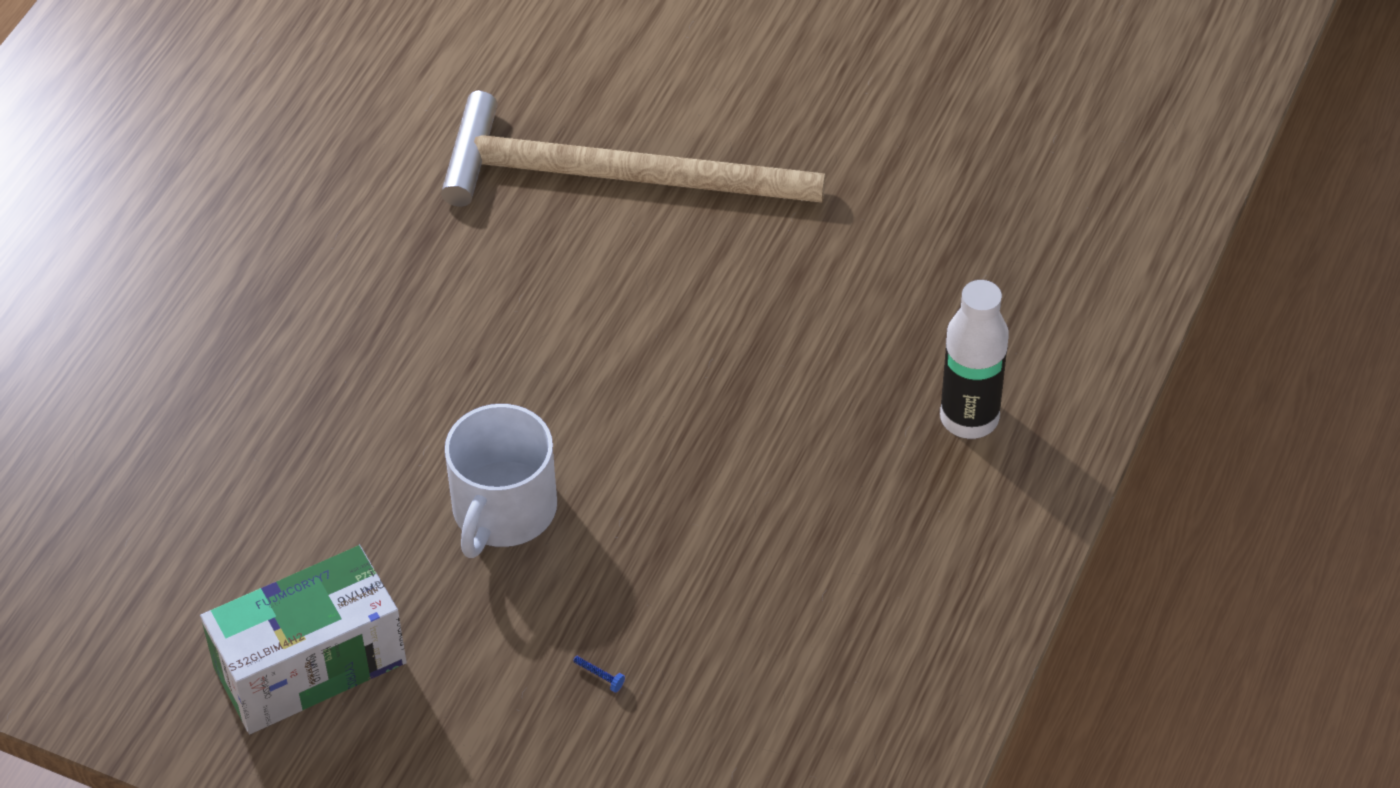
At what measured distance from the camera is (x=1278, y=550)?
3.233 meters

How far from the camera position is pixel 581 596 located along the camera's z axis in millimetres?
2309

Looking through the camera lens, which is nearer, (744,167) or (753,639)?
(753,639)

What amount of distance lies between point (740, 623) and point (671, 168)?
0.449 metres

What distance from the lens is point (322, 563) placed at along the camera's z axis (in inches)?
88.21

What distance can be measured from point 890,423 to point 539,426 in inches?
11.39

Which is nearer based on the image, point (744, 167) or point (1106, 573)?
point (744, 167)

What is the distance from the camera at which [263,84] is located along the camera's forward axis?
2.644 metres

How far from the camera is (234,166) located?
8.480 ft

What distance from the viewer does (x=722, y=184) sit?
8.345 feet

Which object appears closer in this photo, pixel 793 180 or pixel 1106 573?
pixel 793 180

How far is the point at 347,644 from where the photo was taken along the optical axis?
2.215 meters

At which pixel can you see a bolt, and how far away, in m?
[602, 674], 2.254 m

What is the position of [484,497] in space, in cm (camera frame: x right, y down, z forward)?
(-16.4, 7.9, 228.8)

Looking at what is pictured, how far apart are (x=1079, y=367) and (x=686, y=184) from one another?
0.372 m

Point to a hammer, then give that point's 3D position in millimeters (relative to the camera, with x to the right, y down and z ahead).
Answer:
[606,163], at (-79, -196, 2552)

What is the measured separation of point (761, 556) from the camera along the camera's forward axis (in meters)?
2.330

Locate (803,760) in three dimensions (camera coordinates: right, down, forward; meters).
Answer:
(0.076, 0.270, 2.218)

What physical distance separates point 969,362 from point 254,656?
1.934 feet
